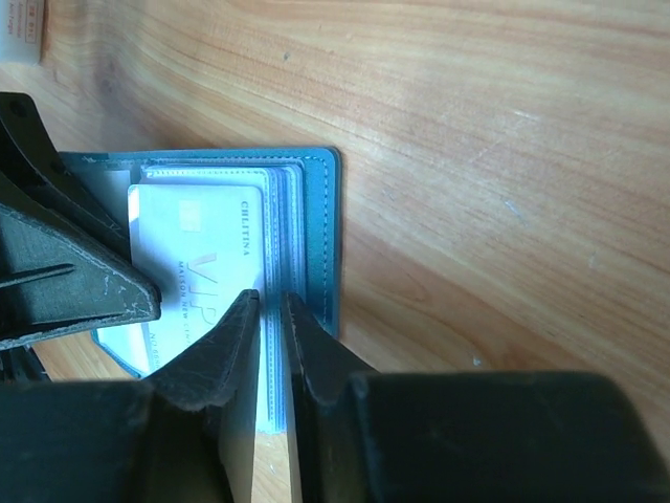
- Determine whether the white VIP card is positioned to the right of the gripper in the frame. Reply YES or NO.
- NO
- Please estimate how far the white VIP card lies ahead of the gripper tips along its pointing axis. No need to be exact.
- 25 mm
